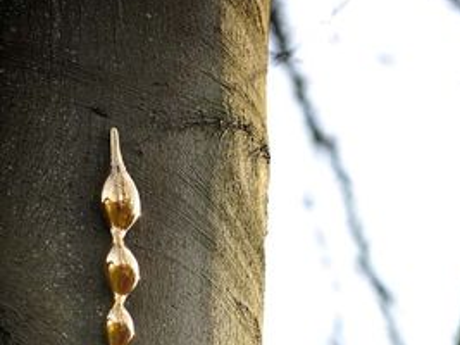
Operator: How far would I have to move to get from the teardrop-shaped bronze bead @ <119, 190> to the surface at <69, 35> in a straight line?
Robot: 0.1 m
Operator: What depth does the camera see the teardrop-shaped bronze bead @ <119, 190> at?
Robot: 1.4 m
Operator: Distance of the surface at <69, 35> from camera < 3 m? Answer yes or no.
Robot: Yes
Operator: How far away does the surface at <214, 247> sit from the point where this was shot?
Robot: 1.5 m
